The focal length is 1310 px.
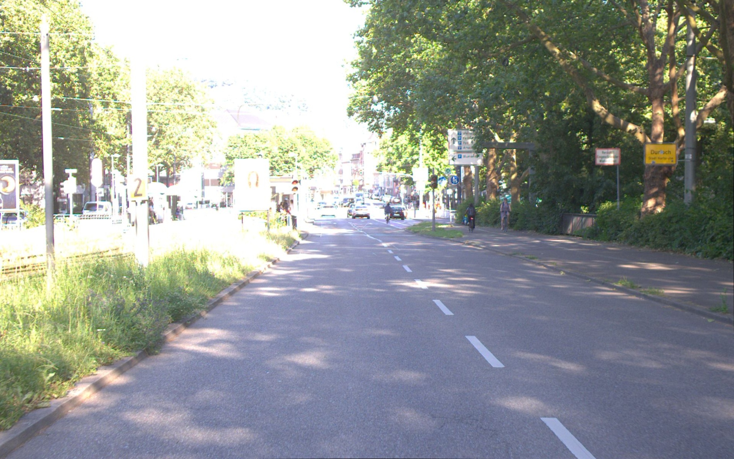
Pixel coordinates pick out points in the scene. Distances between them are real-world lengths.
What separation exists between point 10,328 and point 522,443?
421 cm

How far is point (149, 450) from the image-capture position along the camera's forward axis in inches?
315

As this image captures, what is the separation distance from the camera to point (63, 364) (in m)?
9.53

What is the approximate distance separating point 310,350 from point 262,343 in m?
0.94

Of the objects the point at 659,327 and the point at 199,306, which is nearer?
the point at 199,306

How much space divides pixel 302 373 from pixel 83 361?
202 cm

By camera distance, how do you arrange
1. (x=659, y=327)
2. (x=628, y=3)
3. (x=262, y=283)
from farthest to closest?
(x=628, y=3), (x=262, y=283), (x=659, y=327)

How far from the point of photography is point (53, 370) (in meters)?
9.68

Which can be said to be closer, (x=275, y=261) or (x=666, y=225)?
(x=275, y=261)

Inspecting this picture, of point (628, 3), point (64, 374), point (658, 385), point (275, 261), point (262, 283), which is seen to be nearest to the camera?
point (64, 374)

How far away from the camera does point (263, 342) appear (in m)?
14.5

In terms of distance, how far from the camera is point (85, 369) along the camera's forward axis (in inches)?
421

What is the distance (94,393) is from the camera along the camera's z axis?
33.3ft

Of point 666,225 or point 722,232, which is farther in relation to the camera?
point 666,225

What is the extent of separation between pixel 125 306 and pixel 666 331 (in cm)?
695

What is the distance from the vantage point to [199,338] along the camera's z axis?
14.8 meters

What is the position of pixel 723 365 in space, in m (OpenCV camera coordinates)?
(3.54, 1.38, 12.92)

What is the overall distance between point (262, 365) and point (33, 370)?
2917mm

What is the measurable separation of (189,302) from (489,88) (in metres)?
43.1

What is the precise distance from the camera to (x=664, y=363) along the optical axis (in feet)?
42.4

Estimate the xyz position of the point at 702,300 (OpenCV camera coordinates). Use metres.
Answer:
(5.25, 1.17, 20.34)

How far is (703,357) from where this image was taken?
44.3ft

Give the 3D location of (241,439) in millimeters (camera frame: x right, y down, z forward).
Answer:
(-797, 1374, 8443)
